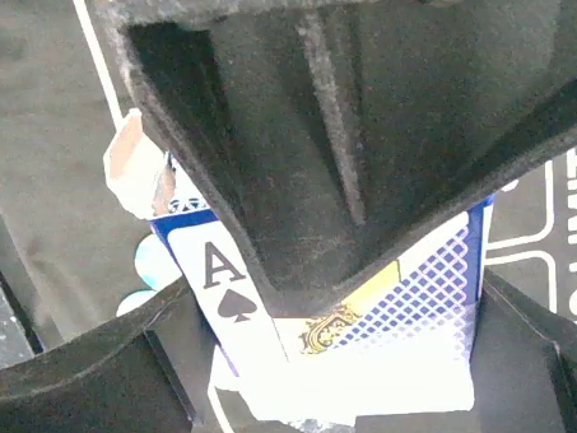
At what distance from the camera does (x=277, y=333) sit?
13.0cm

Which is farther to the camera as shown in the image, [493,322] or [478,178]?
[493,322]

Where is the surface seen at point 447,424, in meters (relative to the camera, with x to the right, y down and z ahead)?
(0.106, 0.139, 0.359)

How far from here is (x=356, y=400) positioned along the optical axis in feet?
0.483

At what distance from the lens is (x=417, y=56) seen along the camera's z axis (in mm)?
71

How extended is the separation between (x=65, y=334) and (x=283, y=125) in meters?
0.312

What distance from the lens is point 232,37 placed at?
0.239ft

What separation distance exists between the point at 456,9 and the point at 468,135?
0.065 ft

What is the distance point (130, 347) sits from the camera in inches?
3.81

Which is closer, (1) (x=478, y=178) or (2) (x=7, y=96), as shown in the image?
(1) (x=478, y=178)

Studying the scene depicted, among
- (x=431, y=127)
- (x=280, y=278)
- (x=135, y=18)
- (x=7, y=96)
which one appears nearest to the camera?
(x=135, y=18)

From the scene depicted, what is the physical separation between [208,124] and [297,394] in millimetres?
91

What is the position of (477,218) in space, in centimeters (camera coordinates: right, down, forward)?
(3.7, 0.0, 10.4)

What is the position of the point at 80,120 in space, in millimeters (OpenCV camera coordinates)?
(-106, -50, 296)

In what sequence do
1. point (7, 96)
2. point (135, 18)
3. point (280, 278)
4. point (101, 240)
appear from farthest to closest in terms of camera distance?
point (101, 240), point (7, 96), point (280, 278), point (135, 18)

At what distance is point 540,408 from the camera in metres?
0.092

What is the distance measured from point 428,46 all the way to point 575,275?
0.936 feet

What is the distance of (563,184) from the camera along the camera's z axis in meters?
0.284

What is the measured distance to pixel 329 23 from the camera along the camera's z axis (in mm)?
62

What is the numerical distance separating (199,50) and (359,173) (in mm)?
29

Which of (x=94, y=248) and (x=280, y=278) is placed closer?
(x=280, y=278)

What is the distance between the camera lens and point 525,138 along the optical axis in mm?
74

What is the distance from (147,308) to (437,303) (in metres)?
0.062
